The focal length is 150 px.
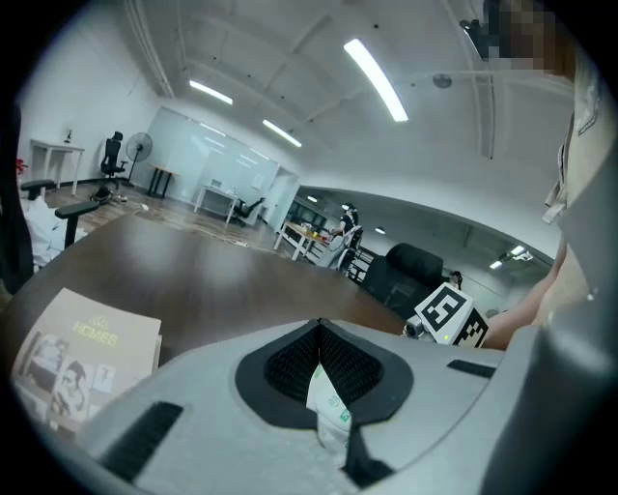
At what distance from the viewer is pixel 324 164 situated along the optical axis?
173.98 inches

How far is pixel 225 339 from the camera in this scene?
195 millimetres

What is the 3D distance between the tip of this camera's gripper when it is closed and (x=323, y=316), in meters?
0.328

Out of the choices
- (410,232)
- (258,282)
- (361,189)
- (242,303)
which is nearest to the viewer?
(242,303)

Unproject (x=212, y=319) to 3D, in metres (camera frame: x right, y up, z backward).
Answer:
(-0.179, -0.129, -0.216)

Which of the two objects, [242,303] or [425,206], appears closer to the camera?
[242,303]

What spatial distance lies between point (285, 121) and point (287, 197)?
8.659ft

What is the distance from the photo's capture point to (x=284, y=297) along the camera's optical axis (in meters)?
0.410

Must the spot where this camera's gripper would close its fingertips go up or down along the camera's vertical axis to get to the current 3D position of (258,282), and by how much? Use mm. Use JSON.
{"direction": "down", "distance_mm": 51}

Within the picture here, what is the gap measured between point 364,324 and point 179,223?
3153mm

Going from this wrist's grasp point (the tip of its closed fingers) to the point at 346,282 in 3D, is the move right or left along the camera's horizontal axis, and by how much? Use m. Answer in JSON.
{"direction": "right", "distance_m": 0.188}

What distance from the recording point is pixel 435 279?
2.078ft

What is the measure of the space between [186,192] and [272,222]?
3.190 m

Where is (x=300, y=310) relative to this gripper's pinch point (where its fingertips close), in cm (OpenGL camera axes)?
(-4.2, -12.1, -27.4)

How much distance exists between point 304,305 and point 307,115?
479.3 cm

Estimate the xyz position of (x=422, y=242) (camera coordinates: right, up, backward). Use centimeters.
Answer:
(383.5, 19.7, -443.8)

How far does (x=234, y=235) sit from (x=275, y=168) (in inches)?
115.58

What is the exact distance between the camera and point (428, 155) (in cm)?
208.3

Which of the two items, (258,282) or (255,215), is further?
(255,215)

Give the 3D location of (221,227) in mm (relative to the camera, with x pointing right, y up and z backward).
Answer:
(-2121, 467, -3053)

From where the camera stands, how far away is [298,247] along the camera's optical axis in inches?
108.28

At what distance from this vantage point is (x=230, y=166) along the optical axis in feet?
12.410

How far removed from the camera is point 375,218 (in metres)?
5.829

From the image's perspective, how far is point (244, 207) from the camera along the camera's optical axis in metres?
3.854

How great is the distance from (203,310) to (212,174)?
4.923m

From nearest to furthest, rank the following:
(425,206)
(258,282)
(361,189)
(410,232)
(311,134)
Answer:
(258,282)
(425,206)
(361,189)
(311,134)
(410,232)

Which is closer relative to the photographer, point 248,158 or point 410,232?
point 248,158
